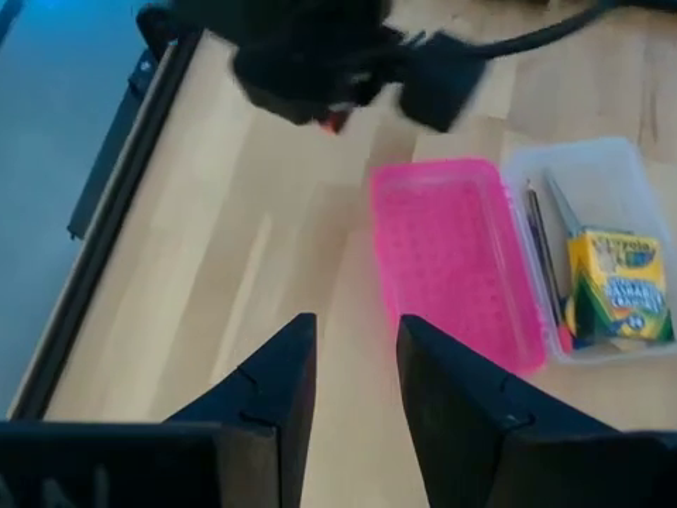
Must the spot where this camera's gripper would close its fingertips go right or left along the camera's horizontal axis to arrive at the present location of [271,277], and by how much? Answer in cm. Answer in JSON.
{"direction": "left", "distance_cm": 7.4}

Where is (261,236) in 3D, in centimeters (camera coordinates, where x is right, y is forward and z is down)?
(-8.2, 48.2, -1.9)

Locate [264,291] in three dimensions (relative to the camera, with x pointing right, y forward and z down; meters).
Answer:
(-0.076, 0.463, 0.038)

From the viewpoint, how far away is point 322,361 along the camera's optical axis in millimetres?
441

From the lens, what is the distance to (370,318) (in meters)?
0.45

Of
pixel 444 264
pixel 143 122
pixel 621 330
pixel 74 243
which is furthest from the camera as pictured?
pixel 74 243

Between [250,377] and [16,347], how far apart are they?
157.0cm

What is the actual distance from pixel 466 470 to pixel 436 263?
1.324ft

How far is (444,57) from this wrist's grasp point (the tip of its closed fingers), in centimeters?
21.7

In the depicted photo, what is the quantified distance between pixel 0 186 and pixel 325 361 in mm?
1540

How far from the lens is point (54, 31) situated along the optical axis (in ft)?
5.43

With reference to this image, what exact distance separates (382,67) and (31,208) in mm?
1551

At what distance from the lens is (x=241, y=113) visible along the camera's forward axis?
0.53 metres

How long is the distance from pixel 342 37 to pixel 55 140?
162.3 centimetres

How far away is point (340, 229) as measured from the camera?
19.07 inches

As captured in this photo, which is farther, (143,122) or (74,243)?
(74,243)

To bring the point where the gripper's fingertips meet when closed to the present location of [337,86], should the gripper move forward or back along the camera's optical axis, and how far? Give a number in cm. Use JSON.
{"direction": "forward", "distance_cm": 12.3}

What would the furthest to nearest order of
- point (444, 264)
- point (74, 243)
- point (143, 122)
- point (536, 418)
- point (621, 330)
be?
1. point (74, 243)
2. point (143, 122)
3. point (444, 264)
4. point (621, 330)
5. point (536, 418)

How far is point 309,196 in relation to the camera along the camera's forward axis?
49.6 cm

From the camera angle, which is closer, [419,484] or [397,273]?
[419,484]

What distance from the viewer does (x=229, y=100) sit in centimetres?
53.6

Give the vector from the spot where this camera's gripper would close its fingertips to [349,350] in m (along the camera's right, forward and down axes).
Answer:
(0.005, 0.335, 0.074)

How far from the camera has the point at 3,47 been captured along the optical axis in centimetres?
163.3

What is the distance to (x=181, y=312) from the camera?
456mm

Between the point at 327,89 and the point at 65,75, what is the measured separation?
176.5cm

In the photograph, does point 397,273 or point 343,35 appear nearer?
point 343,35

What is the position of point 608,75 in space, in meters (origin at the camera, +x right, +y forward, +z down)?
(0.312, 0.542, -0.207)
